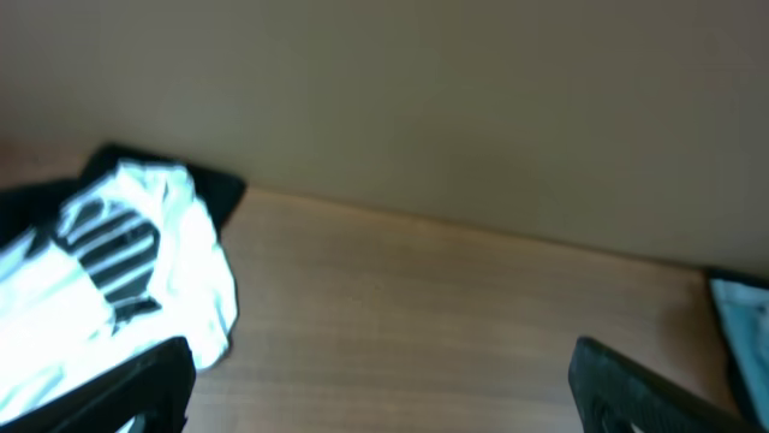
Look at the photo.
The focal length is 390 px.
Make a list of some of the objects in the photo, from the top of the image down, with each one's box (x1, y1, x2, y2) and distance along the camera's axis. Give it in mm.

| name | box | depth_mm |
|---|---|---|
| black cloth | [0, 143, 246, 248] | 448 |
| white cloth | [0, 161, 237, 425] | 441 |
| black cloth | [705, 267, 769, 426] | 521 |

